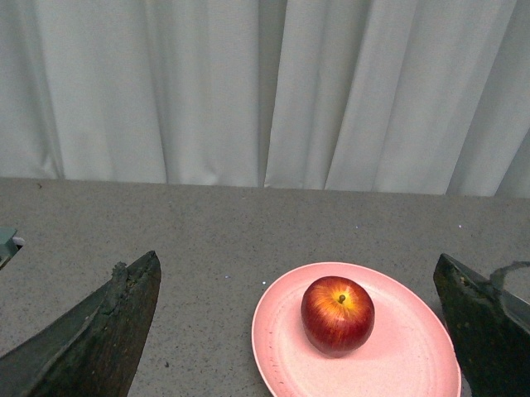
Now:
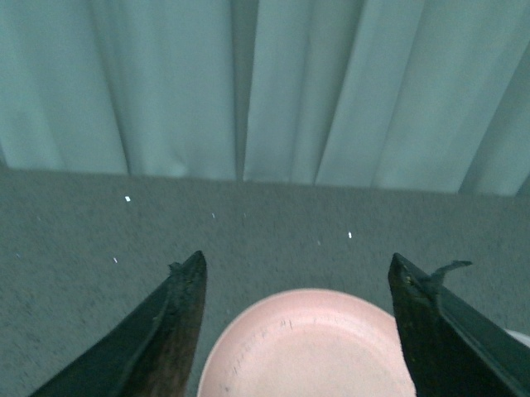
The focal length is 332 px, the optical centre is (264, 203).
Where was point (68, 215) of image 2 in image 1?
[123, 214]
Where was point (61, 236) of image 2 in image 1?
[121, 230]
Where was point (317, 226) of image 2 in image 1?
[329, 220]
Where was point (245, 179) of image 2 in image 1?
[266, 186]
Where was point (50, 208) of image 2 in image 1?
[108, 209]
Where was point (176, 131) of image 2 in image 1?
[210, 146]
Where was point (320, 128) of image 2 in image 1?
[329, 141]
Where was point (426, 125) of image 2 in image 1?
[415, 137]
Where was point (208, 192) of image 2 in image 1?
[236, 196]
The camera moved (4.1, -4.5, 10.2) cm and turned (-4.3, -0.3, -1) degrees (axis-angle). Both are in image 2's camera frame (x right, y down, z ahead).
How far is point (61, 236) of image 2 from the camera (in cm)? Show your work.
Same point in image 1: (121, 230)
Lens distortion: small
With the camera's turn undone = (121, 230) rotated by (4.3, 0.3, 1) degrees = (123, 203)
Shift in x = 123 − 61 = 62 px
Pixels from centre = 123 − 264 = -141 px
Depth = (focal length × move right − pixels from centre × move ahead) ÷ shift = (332 × 4.1 − (-141) × 10.2) ÷ 62 = (1361.2 − (-1438.2)) ÷ 62 = 2799.4 ÷ 62 = 45.2 cm
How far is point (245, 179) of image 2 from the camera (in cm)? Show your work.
Same point in image 1: (266, 186)
Lens distortion: small
With the camera's turn undone = (266, 186) rotated by (4.3, 0.3, 1) degrees = (268, 161)
Shift in x = 268 − 245 = 23 px
Pixels from centre = 268 − 264 = 4 px
Depth = (focal length × move right − pixels from centre × move ahead) ÷ shift = (332 × 4.1 − 4 × 10.2) ÷ 23 = (1361.2 − 40.8) ÷ 23 = 1320.4 ÷ 23 = 57.4 cm
